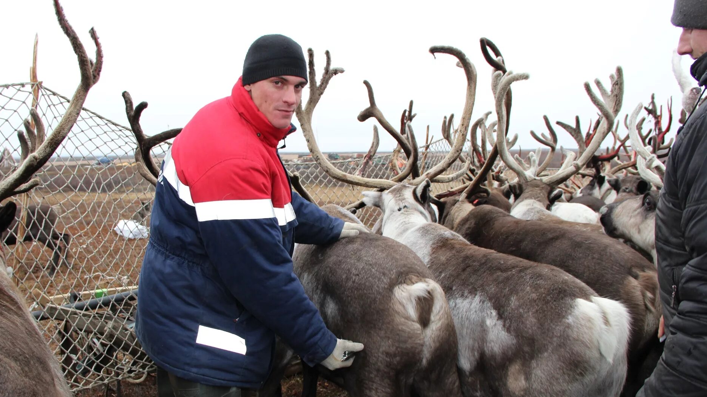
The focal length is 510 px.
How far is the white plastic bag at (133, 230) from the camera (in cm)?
498.4
